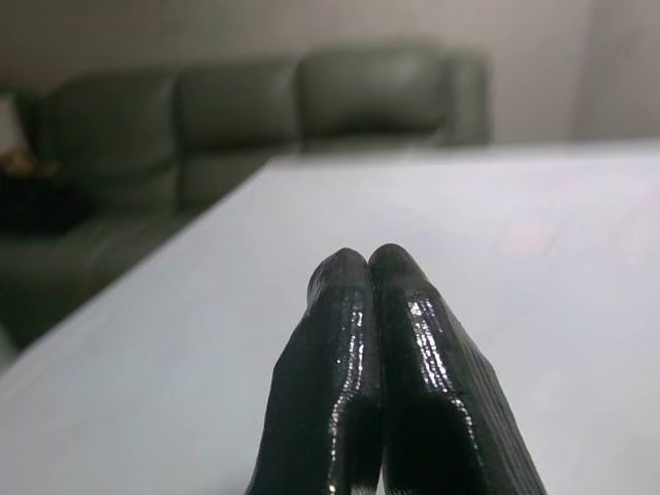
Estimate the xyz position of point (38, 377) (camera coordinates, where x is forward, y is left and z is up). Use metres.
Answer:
(0.260, 0.182, -0.085)

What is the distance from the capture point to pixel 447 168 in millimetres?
852

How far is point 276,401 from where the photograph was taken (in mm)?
61

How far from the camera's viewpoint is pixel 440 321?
0.220ft

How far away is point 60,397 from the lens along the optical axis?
0.24 m

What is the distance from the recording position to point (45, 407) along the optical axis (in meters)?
0.23

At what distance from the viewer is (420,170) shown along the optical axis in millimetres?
847

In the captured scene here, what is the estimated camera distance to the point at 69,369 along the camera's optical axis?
0.870 feet

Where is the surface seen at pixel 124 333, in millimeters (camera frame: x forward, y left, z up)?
(299, 148, -66)

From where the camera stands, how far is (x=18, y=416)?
0.23 metres

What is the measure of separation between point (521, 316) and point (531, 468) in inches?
9.78

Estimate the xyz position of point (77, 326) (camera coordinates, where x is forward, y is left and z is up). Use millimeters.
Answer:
(313, 190, -63)

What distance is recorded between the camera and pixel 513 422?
0.06 metres
